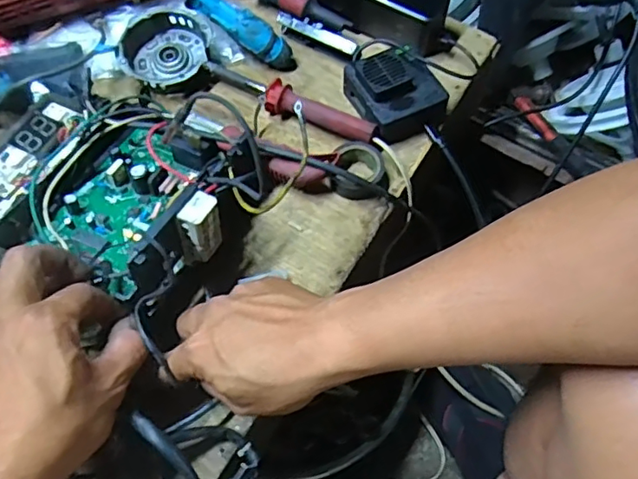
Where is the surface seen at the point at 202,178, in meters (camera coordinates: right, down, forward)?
(-0.084, -0.044, 0.417)

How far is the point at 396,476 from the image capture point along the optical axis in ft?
2.291

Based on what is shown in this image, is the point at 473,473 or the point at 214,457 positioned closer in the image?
the point at 214,457

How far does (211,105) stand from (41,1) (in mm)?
187

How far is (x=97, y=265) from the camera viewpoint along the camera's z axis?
0.419 metres

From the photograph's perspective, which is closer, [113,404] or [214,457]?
[113,404]

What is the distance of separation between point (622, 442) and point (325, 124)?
35.8 cm

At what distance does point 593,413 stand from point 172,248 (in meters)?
0.296

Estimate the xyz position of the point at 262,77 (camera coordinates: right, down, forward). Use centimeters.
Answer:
(-5.6, -16.1, 56.9)

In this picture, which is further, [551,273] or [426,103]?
[426,103]

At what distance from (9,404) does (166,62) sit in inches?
14.28

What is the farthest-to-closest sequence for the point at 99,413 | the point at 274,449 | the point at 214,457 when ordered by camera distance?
the point at 274,449
the point at 214,457
the point at 99,413

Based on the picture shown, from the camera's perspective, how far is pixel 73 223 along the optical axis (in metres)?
0.460

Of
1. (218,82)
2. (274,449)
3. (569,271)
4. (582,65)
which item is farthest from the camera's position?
(582,65)

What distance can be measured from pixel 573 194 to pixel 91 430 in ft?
0.918

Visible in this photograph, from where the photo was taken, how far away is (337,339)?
309 mm

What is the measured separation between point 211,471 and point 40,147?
1.021 feet

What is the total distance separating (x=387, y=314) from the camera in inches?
11.58

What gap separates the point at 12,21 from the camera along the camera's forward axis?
0.561m

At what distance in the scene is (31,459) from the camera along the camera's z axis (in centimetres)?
28.9

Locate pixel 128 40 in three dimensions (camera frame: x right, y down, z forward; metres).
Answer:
(-0.181, -0.190, 0.554)

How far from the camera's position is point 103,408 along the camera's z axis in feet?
1.088

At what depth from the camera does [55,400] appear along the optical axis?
1.006 ft
